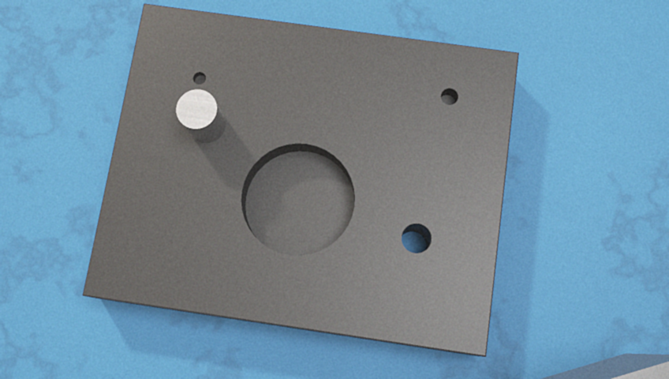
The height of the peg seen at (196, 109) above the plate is 2.0 cm.
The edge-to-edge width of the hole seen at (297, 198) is 4.2 cm.
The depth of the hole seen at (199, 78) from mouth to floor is 0.4 cm.
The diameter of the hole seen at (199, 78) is 0.5 cm.
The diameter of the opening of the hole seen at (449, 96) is 0.7 cm.
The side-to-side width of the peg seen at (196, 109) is 1.4 cm.
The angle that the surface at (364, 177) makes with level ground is 0°.
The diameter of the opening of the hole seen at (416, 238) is 1.1 cm.
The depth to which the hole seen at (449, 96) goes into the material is 0.8 cm.
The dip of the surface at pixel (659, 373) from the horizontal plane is 0°.
